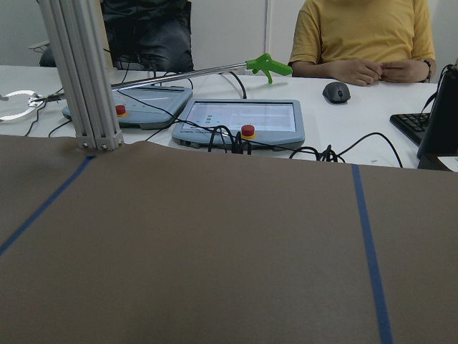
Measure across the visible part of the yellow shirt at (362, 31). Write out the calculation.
Real span ≈ 50.1 cm
Opposite edges: (295, 31), (431, 31)
Span in the image = 431 - 295 = 136 px
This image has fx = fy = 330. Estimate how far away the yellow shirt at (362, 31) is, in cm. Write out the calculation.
Depth = focal length · real span / span in the image = 330 · 50.1 / 136 = 121.6 cm
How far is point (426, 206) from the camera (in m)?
0.418
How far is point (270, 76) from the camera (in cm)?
104.9
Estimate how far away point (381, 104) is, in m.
0.925
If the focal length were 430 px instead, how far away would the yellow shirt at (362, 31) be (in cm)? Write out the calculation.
Depth = focal length · real span / span in the image = 430 · 50.1 / 136 = 158.4 cm
